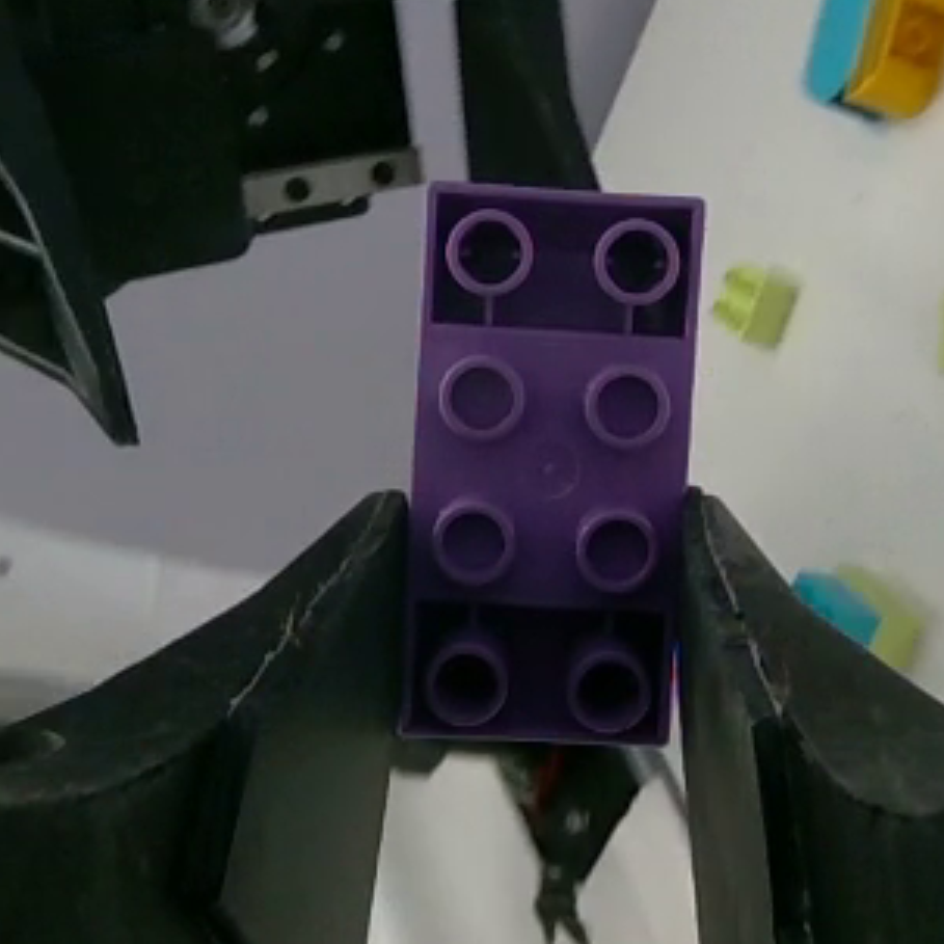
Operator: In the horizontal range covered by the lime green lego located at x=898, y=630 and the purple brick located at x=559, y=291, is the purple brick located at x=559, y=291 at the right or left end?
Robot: left
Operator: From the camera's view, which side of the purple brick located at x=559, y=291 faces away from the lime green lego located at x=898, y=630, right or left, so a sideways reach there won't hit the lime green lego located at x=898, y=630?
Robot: left
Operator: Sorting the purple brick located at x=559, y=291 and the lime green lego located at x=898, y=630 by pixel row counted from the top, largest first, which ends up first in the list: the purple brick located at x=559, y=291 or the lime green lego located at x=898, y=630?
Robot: the lime green lego
